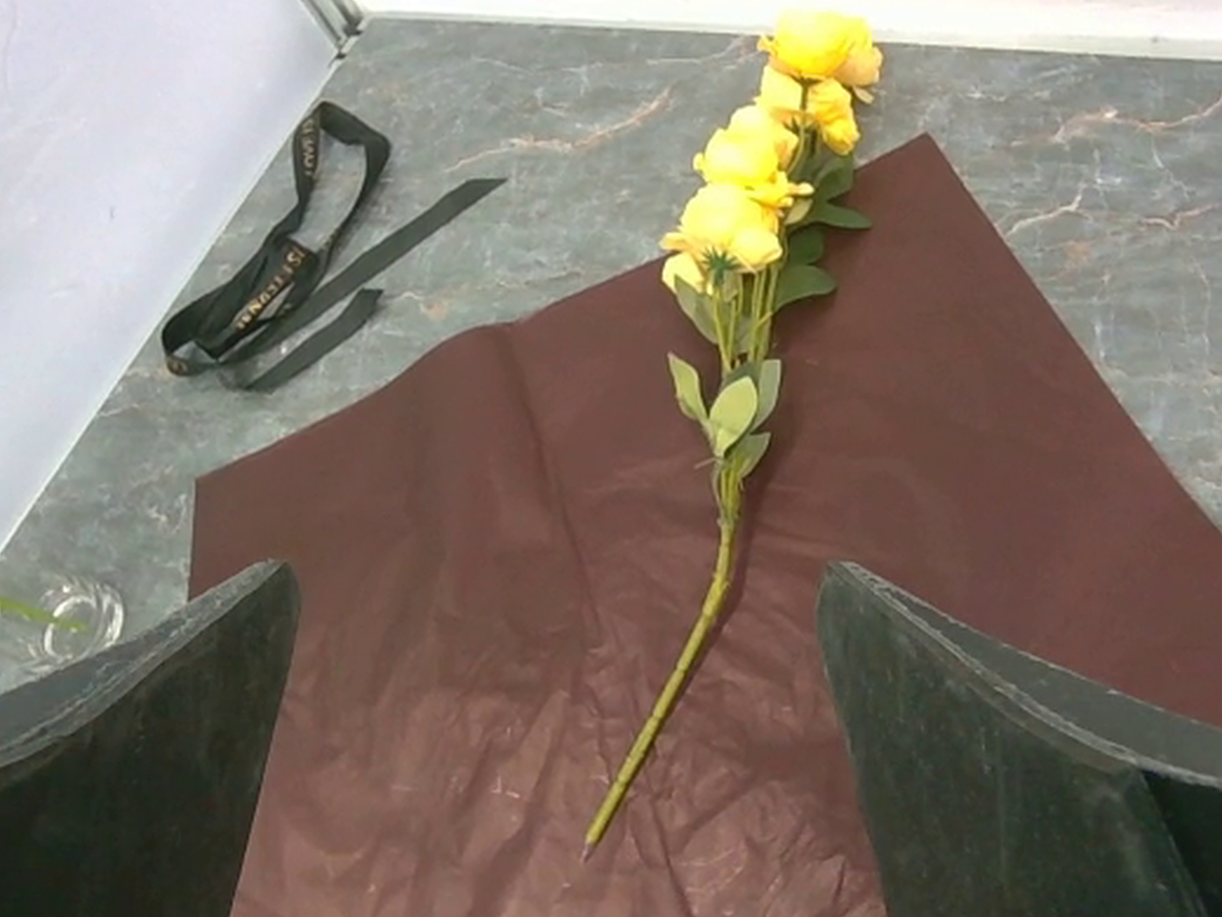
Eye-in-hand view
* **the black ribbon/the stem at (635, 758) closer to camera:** The stem
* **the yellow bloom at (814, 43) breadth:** 35 mm
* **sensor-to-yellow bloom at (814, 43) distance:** 506 mm
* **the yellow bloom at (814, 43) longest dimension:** 55 mm
